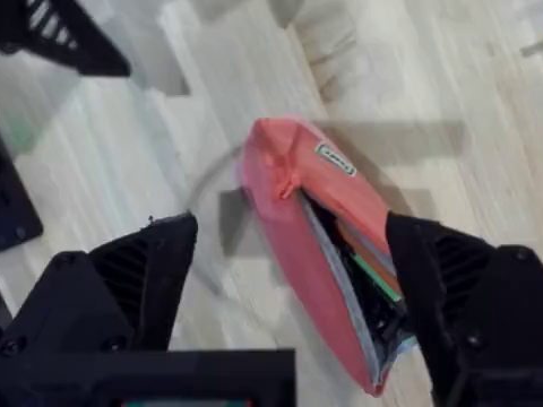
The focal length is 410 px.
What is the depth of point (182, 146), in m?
0.374
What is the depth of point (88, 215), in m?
0.389
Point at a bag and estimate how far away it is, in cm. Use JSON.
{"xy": [306, 215], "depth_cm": 28.8}
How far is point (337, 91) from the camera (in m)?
0.358
